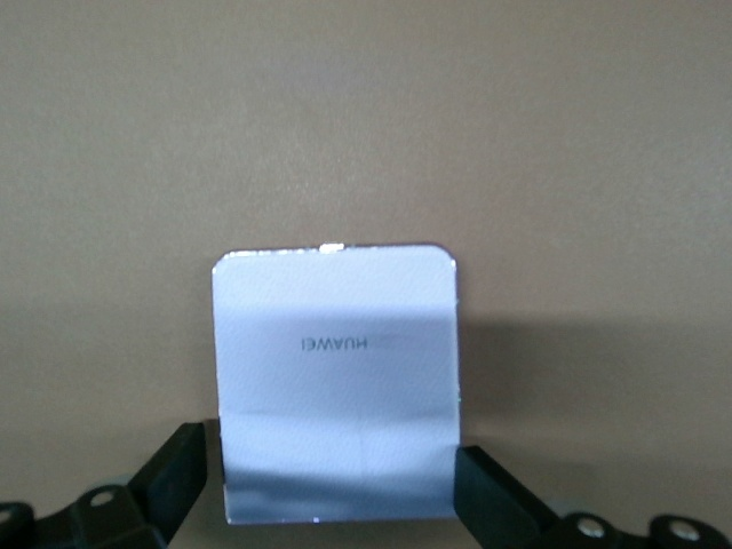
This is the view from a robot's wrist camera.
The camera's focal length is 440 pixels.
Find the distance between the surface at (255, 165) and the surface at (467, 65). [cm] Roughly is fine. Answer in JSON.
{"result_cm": 8}
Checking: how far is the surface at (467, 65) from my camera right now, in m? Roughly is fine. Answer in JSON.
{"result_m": 0.15}
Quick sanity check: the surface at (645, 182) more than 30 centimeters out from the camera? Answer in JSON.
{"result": false}
